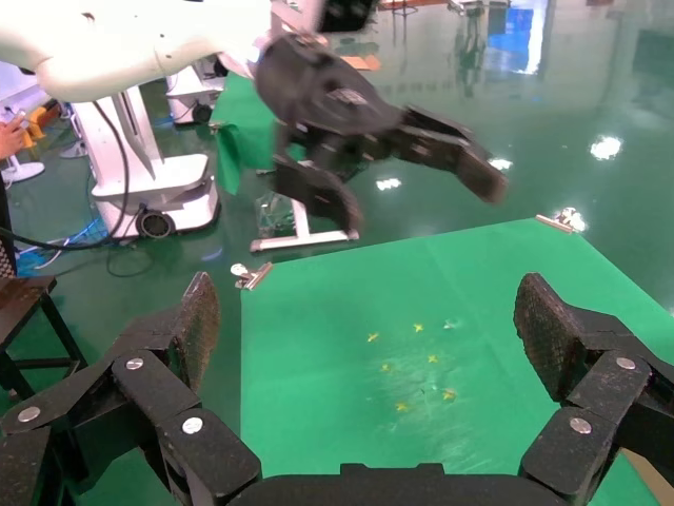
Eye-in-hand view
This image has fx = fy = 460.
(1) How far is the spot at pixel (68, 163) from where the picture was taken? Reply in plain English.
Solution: Around 3.24 m.
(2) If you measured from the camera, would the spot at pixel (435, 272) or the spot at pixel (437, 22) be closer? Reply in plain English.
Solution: Looks like the spot at pixel (435, 272).
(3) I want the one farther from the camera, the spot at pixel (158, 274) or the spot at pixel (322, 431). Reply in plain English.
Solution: My answer is the spot at pixel (158, 274).
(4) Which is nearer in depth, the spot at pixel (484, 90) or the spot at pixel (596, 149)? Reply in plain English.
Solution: It looks like the spot at pixel (596, 149) is nearer.
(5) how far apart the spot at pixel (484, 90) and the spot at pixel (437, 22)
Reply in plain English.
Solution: About 1.92 m, straight-line.
